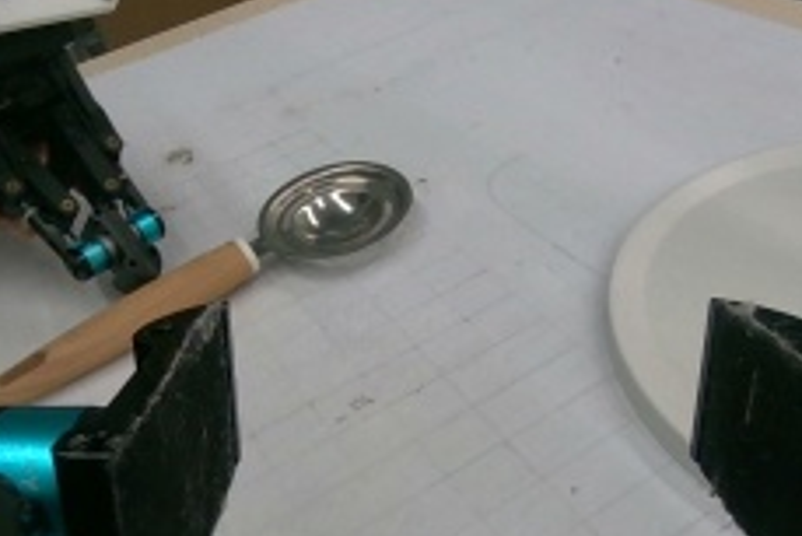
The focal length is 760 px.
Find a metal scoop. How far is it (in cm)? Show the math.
Position in the image: (341, 208)
Endpoints: (47, 343), (403, 179)
Span in the image = √((403 − 47)² + (343 − 179)²) = 392 px
True span ≈ 17.2 cm
Depth = focal length × true span / span in the image = 760 × 17.2 / 392 = 33.3 cm
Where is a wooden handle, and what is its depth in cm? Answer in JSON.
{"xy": [211, 278], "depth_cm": 32.6}
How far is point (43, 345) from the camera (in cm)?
33.8
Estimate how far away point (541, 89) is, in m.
0.433
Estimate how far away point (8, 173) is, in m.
0.316
